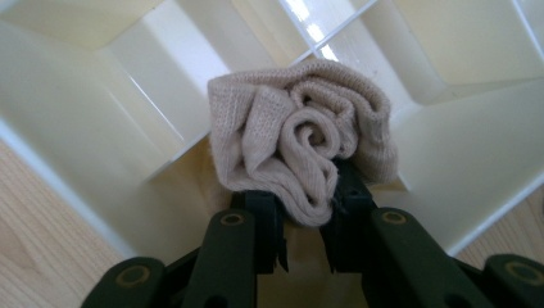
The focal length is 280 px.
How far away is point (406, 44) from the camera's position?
0.441 feet

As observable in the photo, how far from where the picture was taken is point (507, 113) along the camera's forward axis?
0.314ft

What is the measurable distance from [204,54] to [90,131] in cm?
6.5

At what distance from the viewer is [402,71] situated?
13.7cm

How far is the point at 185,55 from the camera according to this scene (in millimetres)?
125

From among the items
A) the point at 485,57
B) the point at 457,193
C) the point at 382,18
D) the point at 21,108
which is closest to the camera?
the point at 21,108

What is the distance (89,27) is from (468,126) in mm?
147

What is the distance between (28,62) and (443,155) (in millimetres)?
133

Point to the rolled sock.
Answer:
[302, 150]

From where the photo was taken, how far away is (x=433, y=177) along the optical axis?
0.320 feet

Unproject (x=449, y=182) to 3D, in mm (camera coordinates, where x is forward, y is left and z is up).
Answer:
(90, -58, -9)

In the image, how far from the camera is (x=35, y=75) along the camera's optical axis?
7.1 centimetres

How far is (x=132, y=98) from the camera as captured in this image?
0.406 feet

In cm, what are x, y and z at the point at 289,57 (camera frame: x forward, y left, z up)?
(13.0, -0.8, 4.5)

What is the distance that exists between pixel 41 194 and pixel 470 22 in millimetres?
196

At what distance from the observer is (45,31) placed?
0.291 ft

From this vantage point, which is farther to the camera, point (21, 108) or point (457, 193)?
point (457, 193)

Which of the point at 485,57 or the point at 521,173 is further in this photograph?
the point at 485,57
